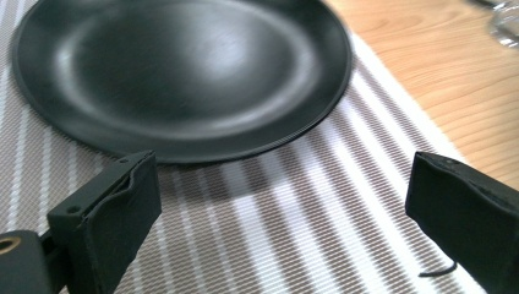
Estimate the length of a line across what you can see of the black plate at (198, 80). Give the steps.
Physical size ≈ 18.0 cm
Edge pixels: (17, 81), (348, 81)
Size in the image = 348 - 17 = 331 px
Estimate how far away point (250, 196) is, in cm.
14.3
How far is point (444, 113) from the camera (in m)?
0.19
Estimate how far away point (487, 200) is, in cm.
6.1
